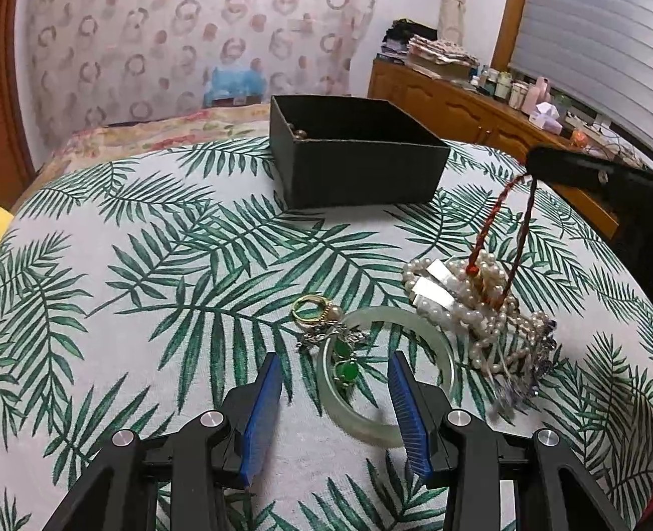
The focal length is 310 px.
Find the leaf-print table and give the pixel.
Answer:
[136, 293]

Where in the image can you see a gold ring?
(312, 310)

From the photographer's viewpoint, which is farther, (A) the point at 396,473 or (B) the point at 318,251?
(B) the point at 318,251

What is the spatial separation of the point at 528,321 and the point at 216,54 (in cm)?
210.6

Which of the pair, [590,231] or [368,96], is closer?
[590,231]

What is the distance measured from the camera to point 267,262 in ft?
0.62

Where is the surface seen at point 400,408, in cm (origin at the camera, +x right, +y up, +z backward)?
(2.5, -4.8, -9.4)

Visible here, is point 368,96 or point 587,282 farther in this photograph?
point 368,96

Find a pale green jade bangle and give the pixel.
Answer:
(387, 373)

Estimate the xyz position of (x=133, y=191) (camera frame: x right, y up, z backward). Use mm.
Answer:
(-171, 67, -230)

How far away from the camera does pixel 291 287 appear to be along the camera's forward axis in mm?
176

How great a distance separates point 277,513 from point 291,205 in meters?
0.20

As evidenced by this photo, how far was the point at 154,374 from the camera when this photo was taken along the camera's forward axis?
0.13m

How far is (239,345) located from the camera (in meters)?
0.15

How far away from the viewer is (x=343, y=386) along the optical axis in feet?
0.44

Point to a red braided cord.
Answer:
(483,233)

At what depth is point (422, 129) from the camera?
0.25 m

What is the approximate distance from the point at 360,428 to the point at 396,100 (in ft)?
6.93

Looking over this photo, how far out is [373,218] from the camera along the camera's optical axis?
0.771ft

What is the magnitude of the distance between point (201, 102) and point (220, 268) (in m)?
2.02

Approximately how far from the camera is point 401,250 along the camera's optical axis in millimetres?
212
